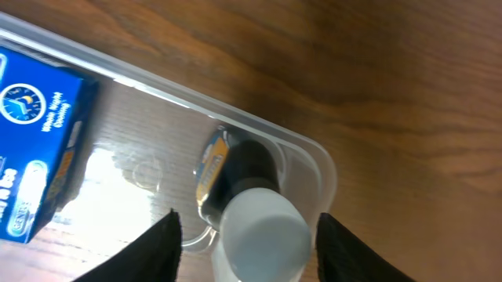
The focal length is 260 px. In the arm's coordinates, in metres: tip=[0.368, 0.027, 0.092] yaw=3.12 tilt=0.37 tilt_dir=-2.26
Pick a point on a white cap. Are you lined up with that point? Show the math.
White cap: at (263, 231)
Spot straight below the gripper: (248, 233)
Gap right in the picture: about 0.003 m
Gap up in the picture: about 0.007 m
Picture right, in the arm's axes = (cos(yaw), sin(yaw)) = (cos(3.12), sin(3.12)) = (-1.000, 0.022)
Picture up, in the arm's axes = (-sin(yaw), cos(yaw)) = (-0.022, -1.000)
Move = gap right * picture right + gap up * picture up = 0.003 * (-1.000, 0.022) + 0.007 * (-0.022, -1.000) = (-0.003, -0.007) m
Target = tip + move = (0.368, 0.027) + (-0.003, -0.007) = (0.365, 0.020) m
Distance to move = sqrt((-0.003)^2 + (-0.007)^2) = 0.008 m
Lined up (within 0.02 m)? 0.008 < 0.02, so yes
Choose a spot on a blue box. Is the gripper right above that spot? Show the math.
Blue box: at (48, 92)
Spot straight below the gripper: (248, 233)
Gap right in the picture: about -0.092 m
Gap up in the picture: about 0.053 m
Picture right, in the arm's axes = (cos(yaw), sin(yaw)) = (cos(3.12), sin(3.12)) = (-1.000, 0.022)
Picture up, in the arm's axes = (-sin(yaw), cos(yaw)) = (-0.022, -1.000)
Move = gap right * picture right + gap up * picture up = -0.092 * (-1.000, 0.022) + 0.053 * (-0.022, -1.000) = (0.091, -0.055) m
Target = tip + move = (0.368, 0.027) + (0.091, -0.055) = (0.459, -0.028) m
Distance to move = sqrt(0.091^2 + (-0.055)^2) = 0.106 m
Lined up (within 0.02 m)? 0.106 >= 0.02, so no
